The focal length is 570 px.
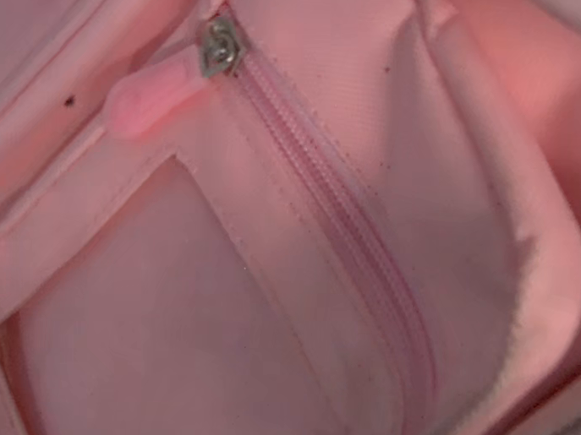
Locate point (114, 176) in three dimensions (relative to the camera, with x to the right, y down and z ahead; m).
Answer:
(-0.042, -0.009, 0.146)

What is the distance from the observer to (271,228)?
121 millimetres

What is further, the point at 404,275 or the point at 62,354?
the point at 62,354

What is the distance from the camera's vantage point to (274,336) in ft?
0.404

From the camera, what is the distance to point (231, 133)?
12.5 cm

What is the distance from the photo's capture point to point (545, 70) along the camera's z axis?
0.082 m

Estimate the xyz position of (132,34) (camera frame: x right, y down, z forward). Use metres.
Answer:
(-0.037, -0.041, 0.141)

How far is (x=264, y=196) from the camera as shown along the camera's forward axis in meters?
0.121

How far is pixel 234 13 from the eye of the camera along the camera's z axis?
0.121 m

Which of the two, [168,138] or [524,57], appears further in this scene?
[168,138]

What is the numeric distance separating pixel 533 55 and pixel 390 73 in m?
0.026

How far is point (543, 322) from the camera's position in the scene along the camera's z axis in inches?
3.15

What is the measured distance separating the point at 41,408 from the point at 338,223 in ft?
0.324

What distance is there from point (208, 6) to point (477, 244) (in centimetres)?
7.6

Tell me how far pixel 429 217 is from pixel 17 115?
109 mm

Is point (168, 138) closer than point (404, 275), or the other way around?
point (404, 275)

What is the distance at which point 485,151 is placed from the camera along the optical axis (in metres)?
0.086

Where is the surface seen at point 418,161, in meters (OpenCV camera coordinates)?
(0.023, -0.009, 0.097)

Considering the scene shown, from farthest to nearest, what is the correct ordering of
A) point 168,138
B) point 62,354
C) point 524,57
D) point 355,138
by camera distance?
point 62,354
point 168,138
point 355,138
point 524,57

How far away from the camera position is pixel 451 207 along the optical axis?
0.304ft

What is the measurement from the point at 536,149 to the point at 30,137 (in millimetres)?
128

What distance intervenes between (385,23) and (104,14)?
2.83 inches

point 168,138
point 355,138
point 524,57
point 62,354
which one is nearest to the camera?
point 524,57
